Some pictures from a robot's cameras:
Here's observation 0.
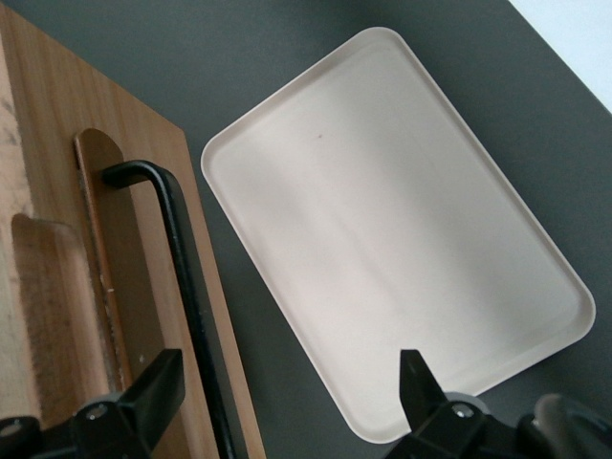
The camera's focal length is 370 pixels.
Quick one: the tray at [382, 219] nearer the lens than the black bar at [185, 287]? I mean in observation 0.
nope
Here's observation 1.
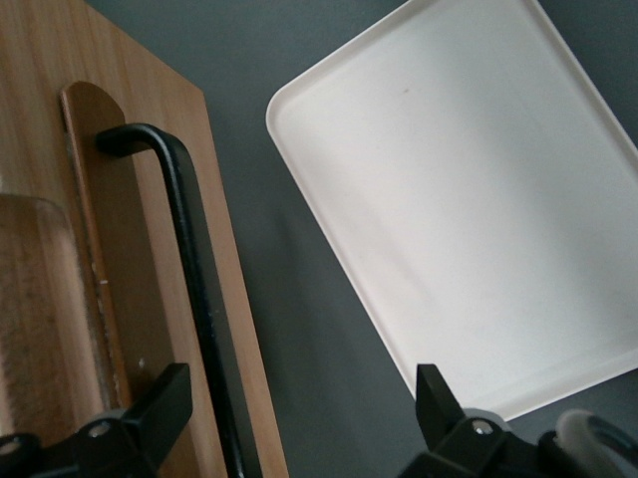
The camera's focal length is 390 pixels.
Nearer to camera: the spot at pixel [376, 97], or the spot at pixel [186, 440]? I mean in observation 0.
the spot at pixel [186, 440]
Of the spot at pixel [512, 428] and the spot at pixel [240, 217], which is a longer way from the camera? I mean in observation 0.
the spot at pixel [240, 217]
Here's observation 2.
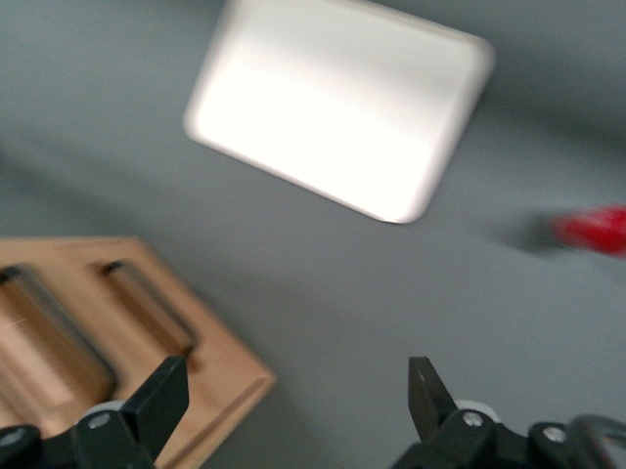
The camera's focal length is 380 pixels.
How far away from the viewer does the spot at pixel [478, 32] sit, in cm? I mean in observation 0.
39.1cm
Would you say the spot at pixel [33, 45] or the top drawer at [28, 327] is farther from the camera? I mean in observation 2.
the spot at pixel [33, 45]
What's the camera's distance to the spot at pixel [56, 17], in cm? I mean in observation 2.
67.0cm
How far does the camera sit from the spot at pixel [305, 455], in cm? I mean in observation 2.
58.2cm
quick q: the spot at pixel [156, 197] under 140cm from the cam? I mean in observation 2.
yep
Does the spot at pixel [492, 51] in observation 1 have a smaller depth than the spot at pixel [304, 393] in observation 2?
yep
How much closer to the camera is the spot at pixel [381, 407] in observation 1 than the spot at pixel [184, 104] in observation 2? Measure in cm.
23.1cm
